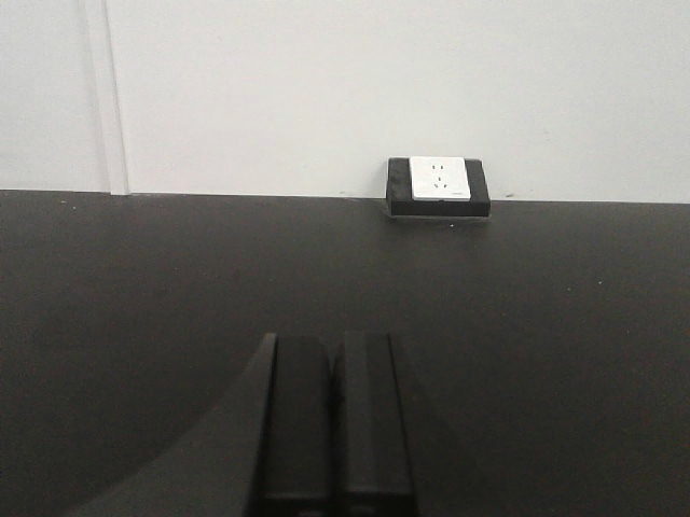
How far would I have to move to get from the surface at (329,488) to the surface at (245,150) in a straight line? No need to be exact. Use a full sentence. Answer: Going straight from the surface at (329,488) to the surface at (245,150) covers 30 inches.
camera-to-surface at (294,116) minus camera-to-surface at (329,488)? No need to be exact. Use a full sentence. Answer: The additional distance from the camera to the surface at (294,116), beyond the surface at (329,488), is 28 inches.
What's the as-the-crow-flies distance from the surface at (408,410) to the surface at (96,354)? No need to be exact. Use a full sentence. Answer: The actual distance between the surface at (408,410) and the surface at (96,354) is close to 17 inches.
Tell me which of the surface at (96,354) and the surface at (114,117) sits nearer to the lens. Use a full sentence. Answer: Between the surface at (96,354) and the surface at (114,117), the one closer to the camera is the surface at (96,354).
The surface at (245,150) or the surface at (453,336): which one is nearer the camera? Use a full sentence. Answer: Of the surface at (245,150) and the surface at (453,336), the lower depth value goes to the surface at (453,336).
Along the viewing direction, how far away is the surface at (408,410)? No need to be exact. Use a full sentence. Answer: Seen from the camera, the surface at (408,410) lies at a depth of 4 inches.
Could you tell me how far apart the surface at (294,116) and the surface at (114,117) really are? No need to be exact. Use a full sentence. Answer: A string stretched from the surface at (294,116) to the surface at (114,117) would measure 11 inches.
